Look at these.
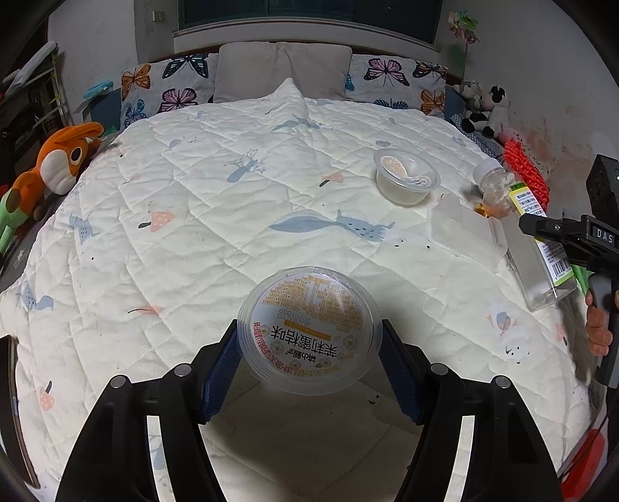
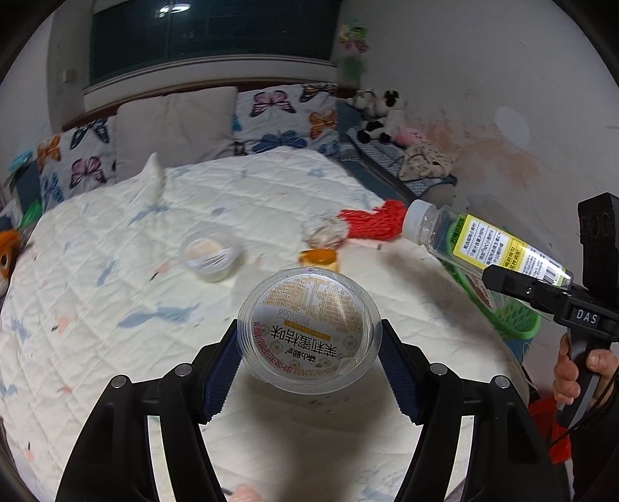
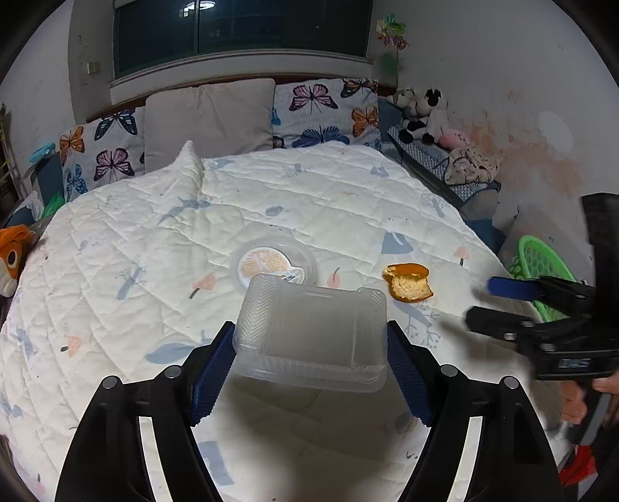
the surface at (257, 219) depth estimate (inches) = 10.9
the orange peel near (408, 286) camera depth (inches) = 8.1
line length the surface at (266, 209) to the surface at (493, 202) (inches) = 42.0
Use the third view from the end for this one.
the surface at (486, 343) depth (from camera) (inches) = 5.3
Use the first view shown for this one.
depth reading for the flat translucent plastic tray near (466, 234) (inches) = 7.8
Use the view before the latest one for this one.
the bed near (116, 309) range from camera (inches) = 8.1
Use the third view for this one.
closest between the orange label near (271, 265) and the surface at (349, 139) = orange label near (271, 265)
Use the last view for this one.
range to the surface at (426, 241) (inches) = 10.8
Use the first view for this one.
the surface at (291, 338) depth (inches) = 4.0
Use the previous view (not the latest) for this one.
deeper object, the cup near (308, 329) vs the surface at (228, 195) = surface at (228, 195)
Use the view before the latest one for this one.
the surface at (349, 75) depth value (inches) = 54.4
